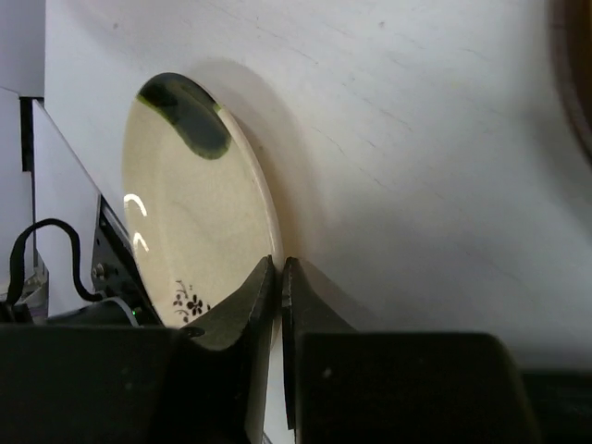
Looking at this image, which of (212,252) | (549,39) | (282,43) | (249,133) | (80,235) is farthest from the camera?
(80,235)

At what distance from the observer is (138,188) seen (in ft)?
0.736

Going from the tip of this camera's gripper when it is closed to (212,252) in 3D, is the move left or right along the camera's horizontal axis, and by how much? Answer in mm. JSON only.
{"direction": "left", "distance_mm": 39}

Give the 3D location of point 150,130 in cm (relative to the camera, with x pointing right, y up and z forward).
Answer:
(-8.2, 5.4, 20.2)

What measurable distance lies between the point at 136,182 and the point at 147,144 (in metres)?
0.028

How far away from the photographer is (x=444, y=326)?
0.386 ft

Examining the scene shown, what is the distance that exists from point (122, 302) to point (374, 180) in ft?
0.733

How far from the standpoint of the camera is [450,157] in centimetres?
10.9

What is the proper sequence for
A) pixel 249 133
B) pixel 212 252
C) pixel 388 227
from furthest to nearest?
pixel 212 252 > pixel 249 133 > pixel 388 227

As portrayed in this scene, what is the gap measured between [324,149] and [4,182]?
488 mm

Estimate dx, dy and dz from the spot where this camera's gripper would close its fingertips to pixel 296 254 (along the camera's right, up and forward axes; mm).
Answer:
(6, 5, 10)

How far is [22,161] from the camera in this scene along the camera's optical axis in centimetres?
45.0

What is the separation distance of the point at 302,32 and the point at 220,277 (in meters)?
0.124

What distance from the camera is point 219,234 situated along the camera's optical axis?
0.189 m

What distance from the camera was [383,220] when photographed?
0.128 metres

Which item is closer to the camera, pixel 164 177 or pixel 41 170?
pixel 164 177

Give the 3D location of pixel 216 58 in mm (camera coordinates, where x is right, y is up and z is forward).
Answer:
(-39, 83, 178)

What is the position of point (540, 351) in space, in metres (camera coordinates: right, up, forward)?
(0.068, -0.035, 0.100)

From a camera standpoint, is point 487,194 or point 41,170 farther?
point 41,170

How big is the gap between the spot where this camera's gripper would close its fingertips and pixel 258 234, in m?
0.023

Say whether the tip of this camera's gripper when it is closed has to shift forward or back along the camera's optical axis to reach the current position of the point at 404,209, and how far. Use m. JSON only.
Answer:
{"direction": "back", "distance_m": 0.028}

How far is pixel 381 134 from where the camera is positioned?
123 mm

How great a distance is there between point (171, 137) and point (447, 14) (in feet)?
0.483

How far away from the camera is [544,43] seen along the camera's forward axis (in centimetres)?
8.9

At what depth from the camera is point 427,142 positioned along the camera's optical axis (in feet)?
0.371

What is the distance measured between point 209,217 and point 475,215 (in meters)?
0.132

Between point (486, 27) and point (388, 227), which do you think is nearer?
point (486, 27)
